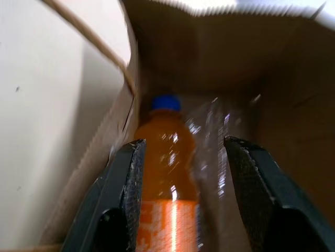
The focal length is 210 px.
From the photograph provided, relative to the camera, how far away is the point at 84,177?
0.069m

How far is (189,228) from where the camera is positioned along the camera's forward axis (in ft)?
0.377

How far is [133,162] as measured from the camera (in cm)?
7.2

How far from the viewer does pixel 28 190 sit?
124mm

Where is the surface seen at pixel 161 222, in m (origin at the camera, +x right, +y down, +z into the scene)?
(-0.002, 0.050, 0.109)

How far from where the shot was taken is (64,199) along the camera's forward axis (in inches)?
2.48

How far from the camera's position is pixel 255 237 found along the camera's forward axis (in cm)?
6.6

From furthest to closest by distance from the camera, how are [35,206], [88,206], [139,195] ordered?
[35,206]
[139,195]
[88,206]

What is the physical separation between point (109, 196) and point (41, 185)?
0.097 m

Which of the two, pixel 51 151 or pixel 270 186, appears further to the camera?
pixel 51 151

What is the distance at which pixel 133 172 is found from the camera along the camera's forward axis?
0.069m

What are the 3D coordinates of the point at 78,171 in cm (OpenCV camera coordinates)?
(-2.9, 1.5, 6.8)

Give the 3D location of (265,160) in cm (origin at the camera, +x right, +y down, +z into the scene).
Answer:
(3.4, 1.2, 7.0)

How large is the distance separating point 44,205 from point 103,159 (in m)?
0.081

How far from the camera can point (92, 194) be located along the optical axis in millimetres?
61

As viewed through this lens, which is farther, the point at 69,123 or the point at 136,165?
the point at 69,123

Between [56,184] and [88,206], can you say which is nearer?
[88,206]

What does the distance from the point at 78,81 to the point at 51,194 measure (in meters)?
0.084

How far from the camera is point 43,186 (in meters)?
0.132

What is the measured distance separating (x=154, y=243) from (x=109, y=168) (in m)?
0.058

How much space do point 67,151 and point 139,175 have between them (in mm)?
90

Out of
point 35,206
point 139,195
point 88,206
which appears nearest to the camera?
point 88,206
